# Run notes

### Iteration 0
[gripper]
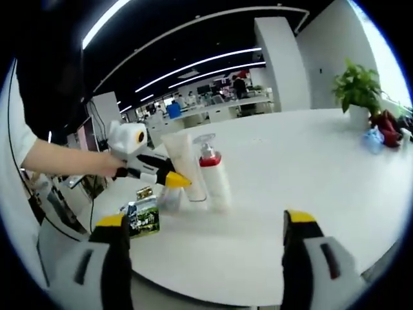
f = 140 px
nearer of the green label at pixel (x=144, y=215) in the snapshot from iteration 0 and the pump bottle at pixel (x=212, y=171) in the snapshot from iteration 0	pump bottle
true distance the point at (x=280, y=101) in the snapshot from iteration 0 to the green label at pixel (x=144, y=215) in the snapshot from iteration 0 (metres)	2.761

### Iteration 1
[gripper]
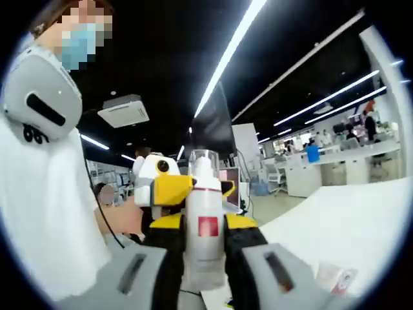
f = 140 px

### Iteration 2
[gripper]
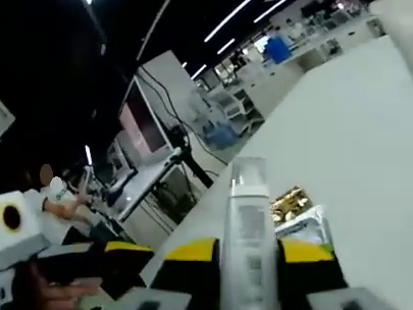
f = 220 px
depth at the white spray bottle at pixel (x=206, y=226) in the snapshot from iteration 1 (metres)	0.092
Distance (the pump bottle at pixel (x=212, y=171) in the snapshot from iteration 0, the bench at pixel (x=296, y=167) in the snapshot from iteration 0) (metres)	0.262
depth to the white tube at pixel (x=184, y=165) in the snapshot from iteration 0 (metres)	0.252
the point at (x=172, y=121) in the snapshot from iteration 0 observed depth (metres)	2.783
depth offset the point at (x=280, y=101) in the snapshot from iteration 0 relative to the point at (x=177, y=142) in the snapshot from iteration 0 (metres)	1.948
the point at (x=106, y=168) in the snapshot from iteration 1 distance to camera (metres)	5.158
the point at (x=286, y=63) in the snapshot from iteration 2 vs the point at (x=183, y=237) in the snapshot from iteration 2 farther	point at (x=286, y=63) in the snapshot from iteration 2
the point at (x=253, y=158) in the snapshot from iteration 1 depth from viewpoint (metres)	4.332
